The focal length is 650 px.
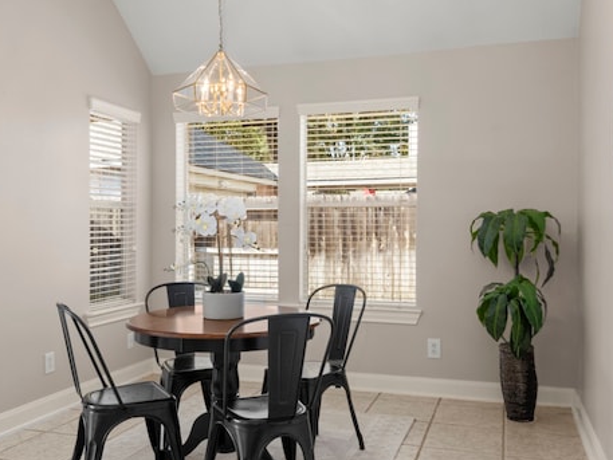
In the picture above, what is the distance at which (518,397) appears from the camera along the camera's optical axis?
3.94 meters

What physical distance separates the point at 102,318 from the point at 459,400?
2.57 metres

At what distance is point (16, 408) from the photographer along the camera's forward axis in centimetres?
384

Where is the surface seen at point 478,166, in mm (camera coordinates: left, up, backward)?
(-1180, 433, -4488)

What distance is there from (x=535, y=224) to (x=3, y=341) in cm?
325

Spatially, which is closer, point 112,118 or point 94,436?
point 94,436

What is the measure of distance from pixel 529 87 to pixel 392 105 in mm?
932

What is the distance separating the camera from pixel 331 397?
449 centimetres

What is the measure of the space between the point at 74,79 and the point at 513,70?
2.94m

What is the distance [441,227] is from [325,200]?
2.98 feet

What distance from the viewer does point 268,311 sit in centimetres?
358

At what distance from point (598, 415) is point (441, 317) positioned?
151 centimetres

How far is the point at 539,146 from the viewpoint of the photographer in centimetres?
436

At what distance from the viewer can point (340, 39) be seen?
4.68m

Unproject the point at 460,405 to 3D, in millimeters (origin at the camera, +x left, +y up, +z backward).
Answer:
(-1030, -1174, -4343)

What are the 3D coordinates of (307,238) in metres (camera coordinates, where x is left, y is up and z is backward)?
(-0.01, -0.06, -4.99)

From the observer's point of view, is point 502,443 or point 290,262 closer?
point 502,443

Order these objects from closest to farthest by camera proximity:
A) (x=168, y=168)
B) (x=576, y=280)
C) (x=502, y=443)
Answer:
(x=502, y=443) < (x=576, y=280) < (x=168, y=168)

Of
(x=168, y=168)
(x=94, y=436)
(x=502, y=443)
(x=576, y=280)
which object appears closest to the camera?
(x=94, y=436)

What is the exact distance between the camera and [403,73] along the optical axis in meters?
4.68

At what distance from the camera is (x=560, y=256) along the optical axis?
14.2ft

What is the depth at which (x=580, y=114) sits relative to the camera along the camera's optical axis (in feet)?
13.8

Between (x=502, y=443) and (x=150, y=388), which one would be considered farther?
(x=502, y=443)
